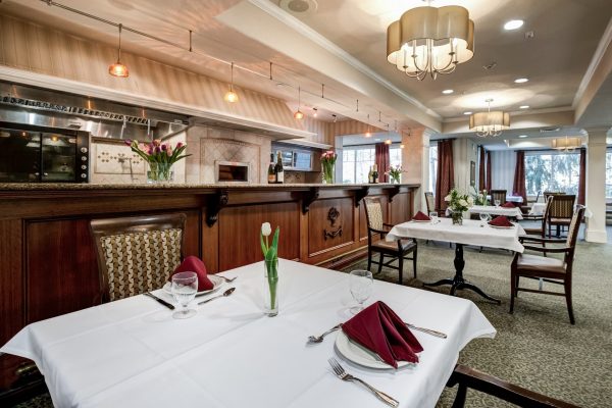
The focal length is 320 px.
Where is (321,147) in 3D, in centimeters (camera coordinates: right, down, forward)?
(41, -145, 810)

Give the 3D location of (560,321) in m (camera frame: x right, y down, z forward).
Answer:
(2.17, 1.01, 2.69)

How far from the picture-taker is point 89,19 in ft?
9.15

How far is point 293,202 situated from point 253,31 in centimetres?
165

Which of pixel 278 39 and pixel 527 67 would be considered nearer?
pixel 278 39

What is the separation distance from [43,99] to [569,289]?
530 centimetres

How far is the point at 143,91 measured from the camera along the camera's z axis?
4242mm

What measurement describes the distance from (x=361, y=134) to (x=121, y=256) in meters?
7.80

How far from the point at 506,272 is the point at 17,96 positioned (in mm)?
5897

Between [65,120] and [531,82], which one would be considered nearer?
[65,120]

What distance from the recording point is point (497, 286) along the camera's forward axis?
3.61 meters

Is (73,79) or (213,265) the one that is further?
(73,79)

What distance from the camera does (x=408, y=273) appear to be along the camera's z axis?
159 inches

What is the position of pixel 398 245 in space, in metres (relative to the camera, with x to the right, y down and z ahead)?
(1.04, 0.46, 3.54)

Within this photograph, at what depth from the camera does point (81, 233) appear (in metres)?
1.78

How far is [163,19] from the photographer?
2.63 m

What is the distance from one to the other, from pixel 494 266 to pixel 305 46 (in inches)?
151

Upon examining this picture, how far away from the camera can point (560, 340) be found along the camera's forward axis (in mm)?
2381

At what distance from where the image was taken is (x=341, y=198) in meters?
4.20

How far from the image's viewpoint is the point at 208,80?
205 inches

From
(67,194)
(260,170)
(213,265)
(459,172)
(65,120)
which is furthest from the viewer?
(459,172)

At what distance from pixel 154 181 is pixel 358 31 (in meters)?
2.64

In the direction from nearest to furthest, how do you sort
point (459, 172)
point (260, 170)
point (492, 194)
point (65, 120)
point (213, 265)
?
1. point (213, 265)
2. point (65, 120)
3. point (260, 170)
4. point (492, 194)
5. point (459, 172)
